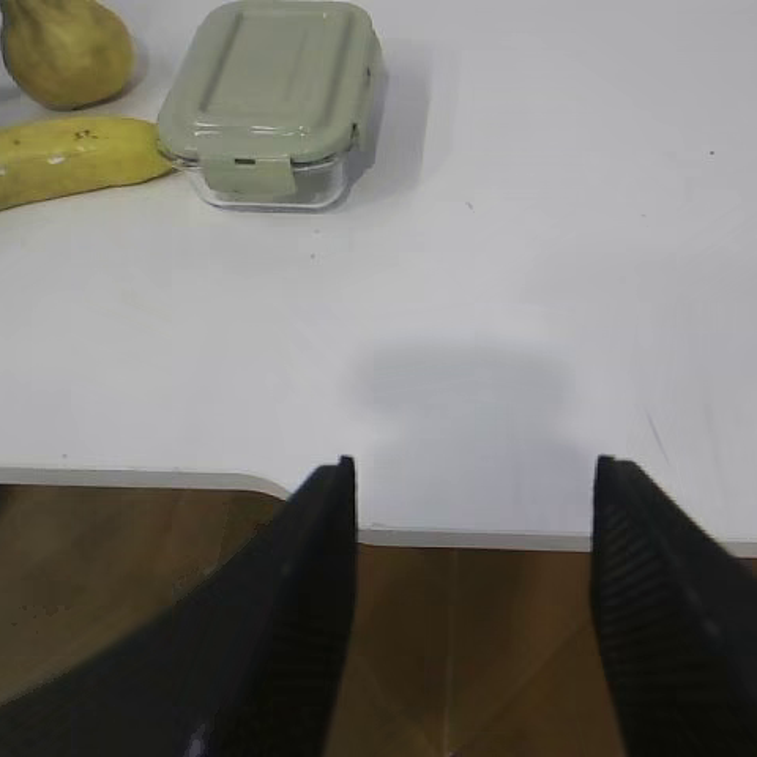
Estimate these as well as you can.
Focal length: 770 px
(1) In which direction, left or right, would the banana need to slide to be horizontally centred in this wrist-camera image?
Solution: Right
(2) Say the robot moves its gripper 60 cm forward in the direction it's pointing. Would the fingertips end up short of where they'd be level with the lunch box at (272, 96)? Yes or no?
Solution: No
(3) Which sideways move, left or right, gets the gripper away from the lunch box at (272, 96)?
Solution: Right
